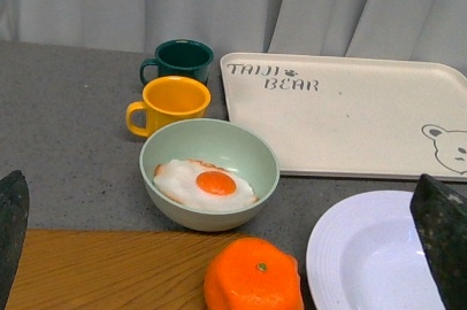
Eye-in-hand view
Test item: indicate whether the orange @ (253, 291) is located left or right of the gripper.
right
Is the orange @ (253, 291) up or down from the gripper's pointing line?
down
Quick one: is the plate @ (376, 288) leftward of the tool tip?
no
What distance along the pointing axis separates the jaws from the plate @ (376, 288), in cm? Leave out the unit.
18.3
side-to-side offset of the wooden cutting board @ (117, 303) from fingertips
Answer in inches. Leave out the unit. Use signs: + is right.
-2.1
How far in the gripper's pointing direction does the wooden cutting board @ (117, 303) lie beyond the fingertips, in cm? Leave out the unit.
15.5
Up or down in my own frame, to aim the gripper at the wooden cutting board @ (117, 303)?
down
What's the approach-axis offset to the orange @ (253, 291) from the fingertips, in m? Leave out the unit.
0.132
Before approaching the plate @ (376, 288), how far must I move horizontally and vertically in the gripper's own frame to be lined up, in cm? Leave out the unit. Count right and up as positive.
(16.6, -27.0)
